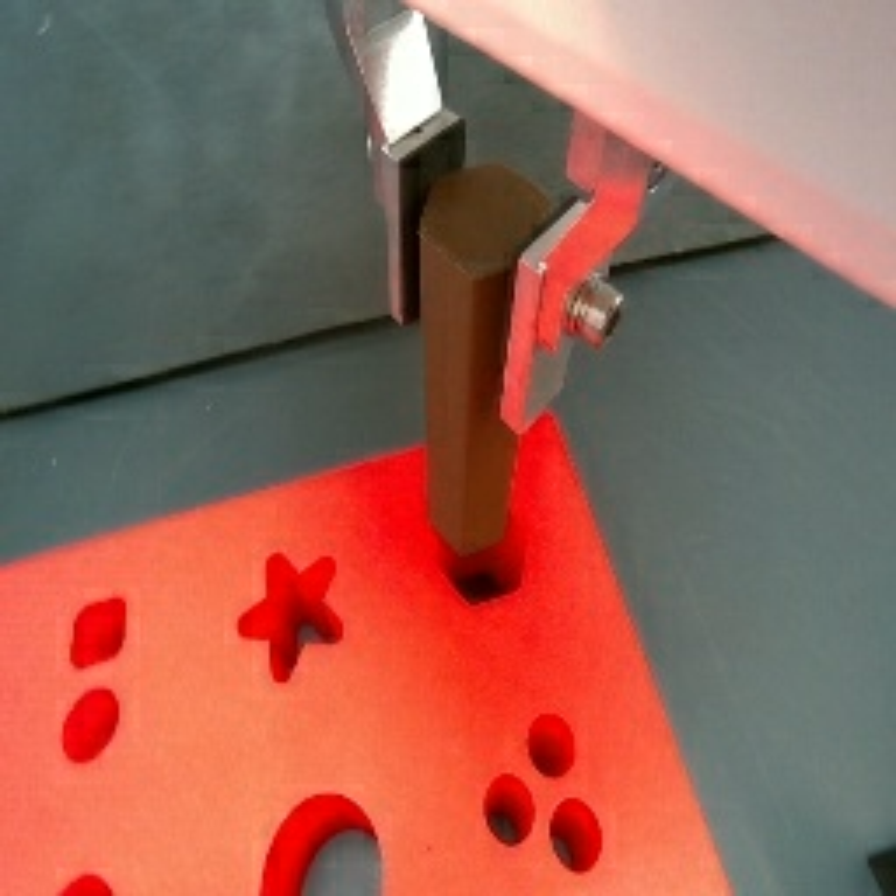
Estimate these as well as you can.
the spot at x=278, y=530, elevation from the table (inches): 1.9
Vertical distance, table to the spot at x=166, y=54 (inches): 3.9
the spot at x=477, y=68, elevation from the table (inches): 3.1
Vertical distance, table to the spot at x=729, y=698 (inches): 0.0
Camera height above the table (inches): 9.0
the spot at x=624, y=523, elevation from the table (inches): 0.0
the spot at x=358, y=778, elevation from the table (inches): 1.9
